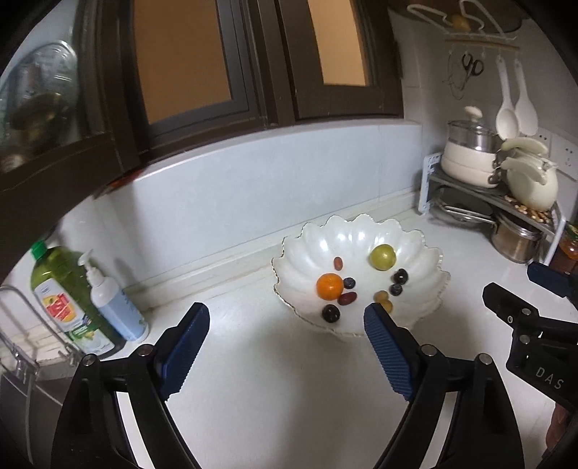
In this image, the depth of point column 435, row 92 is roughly 0.421 meters.
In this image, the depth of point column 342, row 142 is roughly 0.409 meters.
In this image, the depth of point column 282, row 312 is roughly 0.357 meters.
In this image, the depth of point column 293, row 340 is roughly 0.308 meters.
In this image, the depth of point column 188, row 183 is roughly 0.332 meters.
